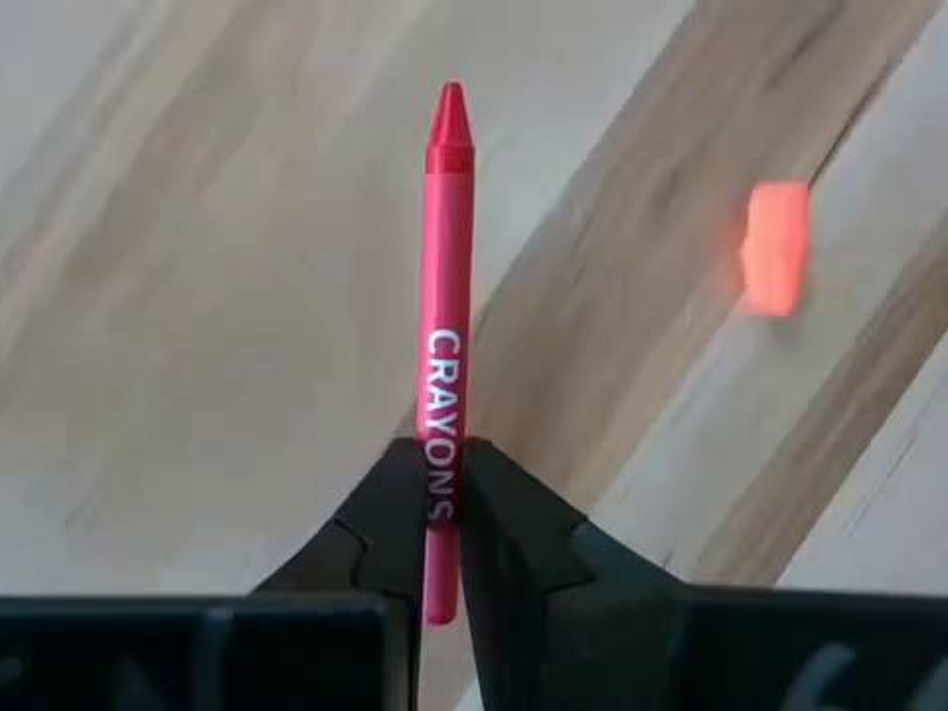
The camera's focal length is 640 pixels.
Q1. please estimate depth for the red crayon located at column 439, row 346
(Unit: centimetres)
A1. 9.8 centimetres

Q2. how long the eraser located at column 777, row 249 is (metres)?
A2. 0.027 metres

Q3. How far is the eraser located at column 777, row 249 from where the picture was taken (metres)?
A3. 0.128 metres

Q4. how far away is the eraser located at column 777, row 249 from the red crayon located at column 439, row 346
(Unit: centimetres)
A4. 7.9 centimetres

